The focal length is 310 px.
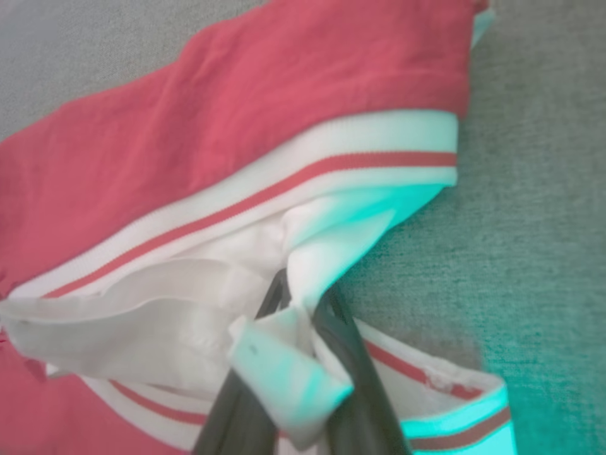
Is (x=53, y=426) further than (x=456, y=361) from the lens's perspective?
Yes

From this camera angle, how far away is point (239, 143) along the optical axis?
100mm

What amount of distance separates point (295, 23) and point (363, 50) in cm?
2.7

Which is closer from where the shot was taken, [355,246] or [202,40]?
[355,246]

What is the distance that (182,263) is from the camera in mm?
102

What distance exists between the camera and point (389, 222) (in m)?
0.091

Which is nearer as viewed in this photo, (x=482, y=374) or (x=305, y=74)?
(x=482, y=374)

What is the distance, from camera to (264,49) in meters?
0.106

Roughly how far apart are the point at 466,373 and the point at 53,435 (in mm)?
152

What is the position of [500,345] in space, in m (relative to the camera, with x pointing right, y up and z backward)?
(0.052, -0.031, -0.080)

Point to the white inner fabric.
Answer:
[274,360]

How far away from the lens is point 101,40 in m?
0.182

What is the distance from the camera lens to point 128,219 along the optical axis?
4.50 inches

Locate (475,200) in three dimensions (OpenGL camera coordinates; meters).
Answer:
(0.049, 0.008, -0.090)

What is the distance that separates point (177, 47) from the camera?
0.151 metres

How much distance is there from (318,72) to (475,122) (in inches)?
1.93

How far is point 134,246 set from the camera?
0.112 metres

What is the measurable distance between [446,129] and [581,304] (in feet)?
0.185
